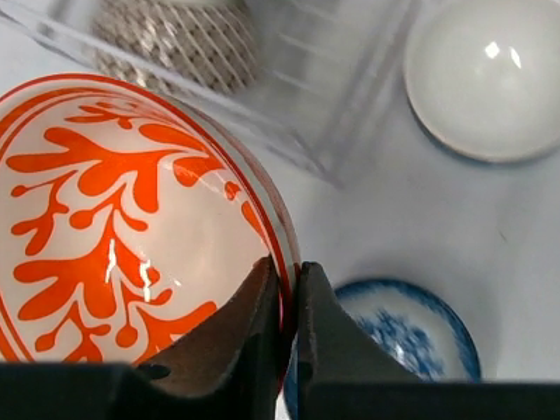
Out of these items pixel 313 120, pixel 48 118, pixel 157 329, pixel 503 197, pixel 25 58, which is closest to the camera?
pixel 48 118

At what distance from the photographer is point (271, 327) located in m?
0.096

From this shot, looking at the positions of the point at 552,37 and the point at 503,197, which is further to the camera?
the point at 503,197

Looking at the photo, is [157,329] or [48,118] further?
[157,329]

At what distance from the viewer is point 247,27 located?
344mm

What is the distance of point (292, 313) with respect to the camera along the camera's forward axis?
10.3 centimetres

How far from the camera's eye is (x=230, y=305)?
108mm

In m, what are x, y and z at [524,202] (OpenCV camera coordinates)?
(0.170, -0.005, 0.372)

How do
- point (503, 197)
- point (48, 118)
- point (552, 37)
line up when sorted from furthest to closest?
point (503, 197)
point (552, 37)
point (48, 118)

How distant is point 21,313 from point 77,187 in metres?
0.044

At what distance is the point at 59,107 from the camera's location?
0.517ft

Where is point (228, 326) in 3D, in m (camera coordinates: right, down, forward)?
(-0.009, 0.020, 0.096)

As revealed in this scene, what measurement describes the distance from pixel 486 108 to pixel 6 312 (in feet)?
1.054

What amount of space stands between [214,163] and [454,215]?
0.864 feet

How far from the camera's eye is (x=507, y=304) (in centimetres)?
36.4

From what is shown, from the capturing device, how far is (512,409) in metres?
0.031

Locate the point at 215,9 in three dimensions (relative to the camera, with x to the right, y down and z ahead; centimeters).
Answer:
(-3.8, -11.9, 32.7)

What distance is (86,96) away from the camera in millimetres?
151

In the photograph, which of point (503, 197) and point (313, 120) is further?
point (313, 120)

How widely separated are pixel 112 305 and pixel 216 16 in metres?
0.204

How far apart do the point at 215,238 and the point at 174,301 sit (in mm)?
27

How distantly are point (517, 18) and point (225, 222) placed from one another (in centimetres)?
28.4

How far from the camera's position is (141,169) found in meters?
0.175
